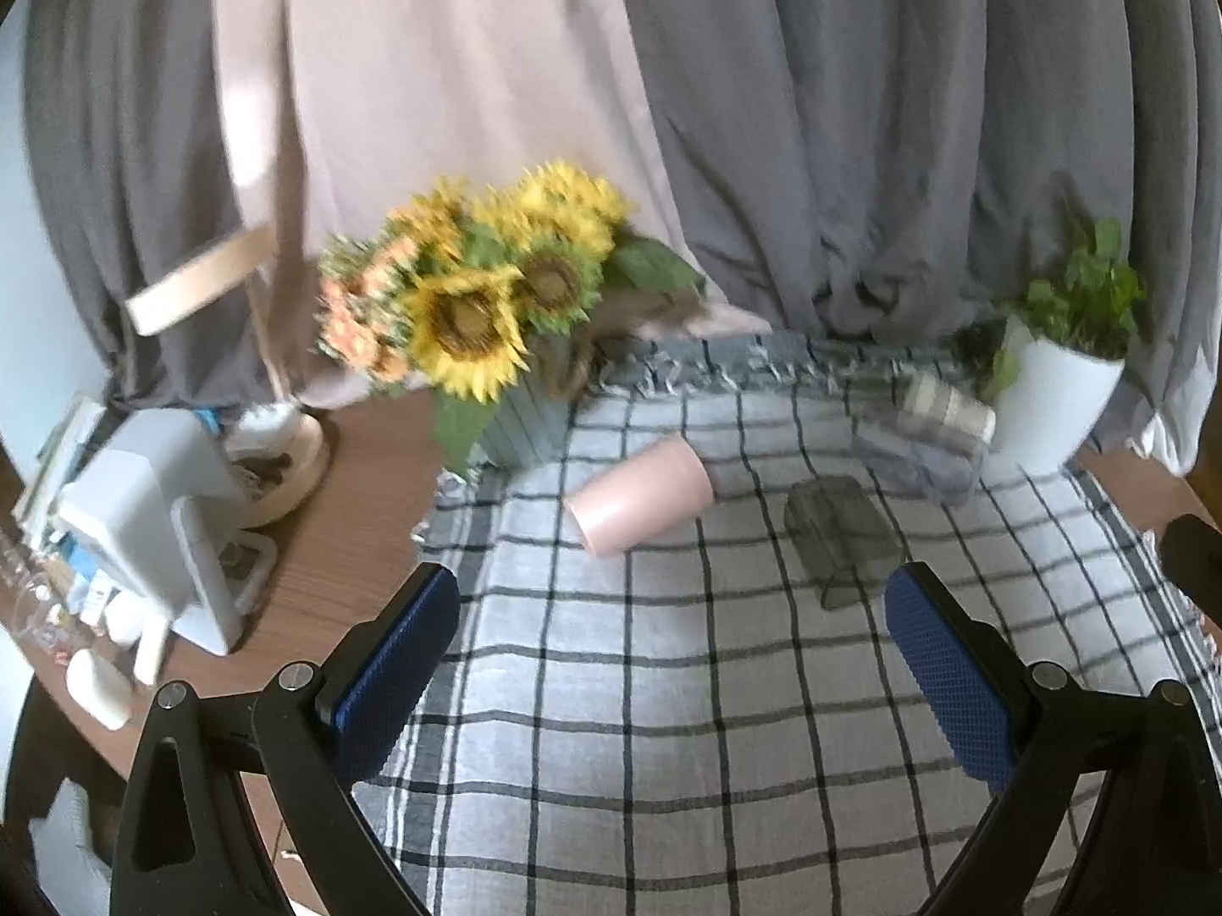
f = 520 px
The object referred to as the plain pink cup is roughly 10.5 centimetres long.
Checking the plain pink cup against the checked cloth, the farther from the camera turns out to be the plain pink cup.
The plain pink cup is approximately 6.2 centimetres in width.
The distance of the checked cloth at pixel (651, 744) from the plain pink cup at pixel (660, 488) is about 18.9 centimetres.
